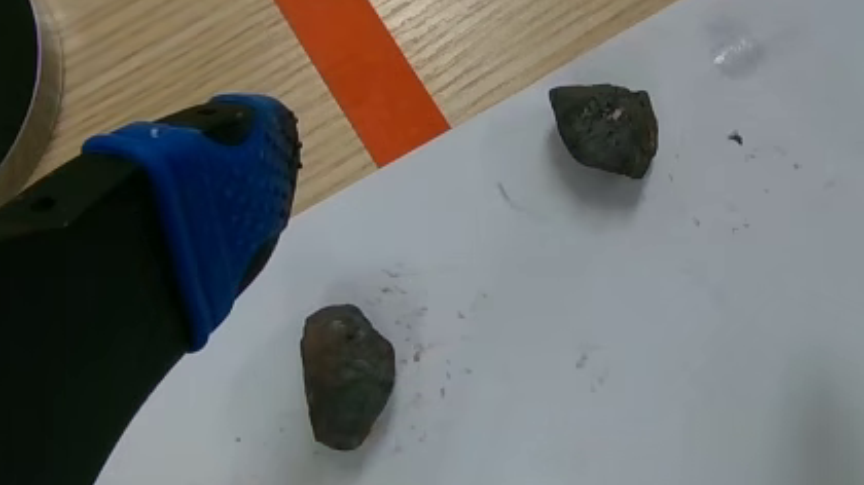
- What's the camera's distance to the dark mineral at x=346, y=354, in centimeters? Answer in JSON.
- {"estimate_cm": 15.9}
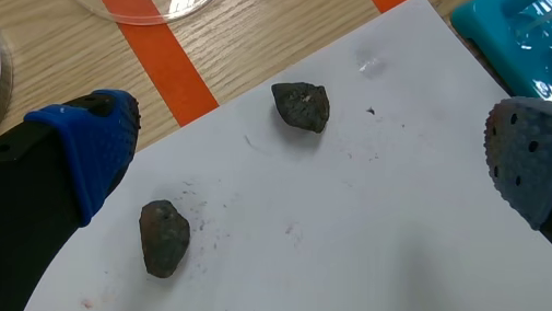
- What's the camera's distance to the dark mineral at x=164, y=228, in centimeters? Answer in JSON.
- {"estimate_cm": 15.9}
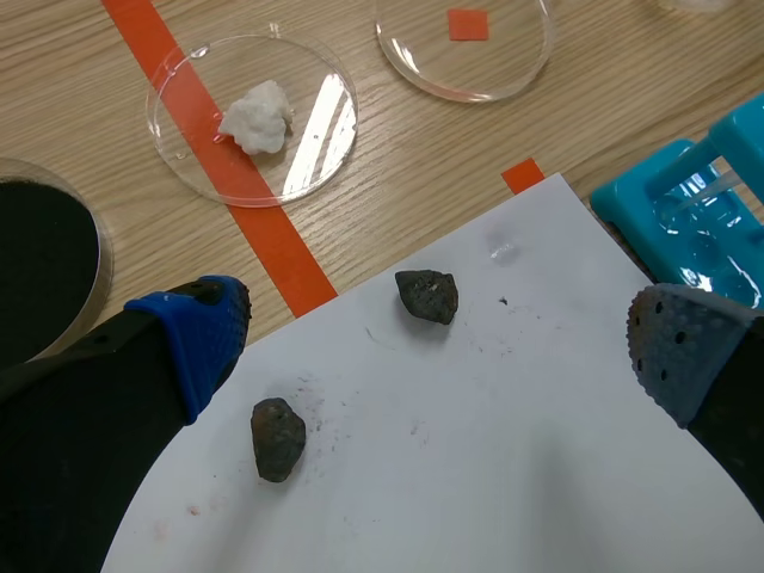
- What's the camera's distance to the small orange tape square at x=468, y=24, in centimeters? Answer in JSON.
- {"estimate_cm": 24.1}
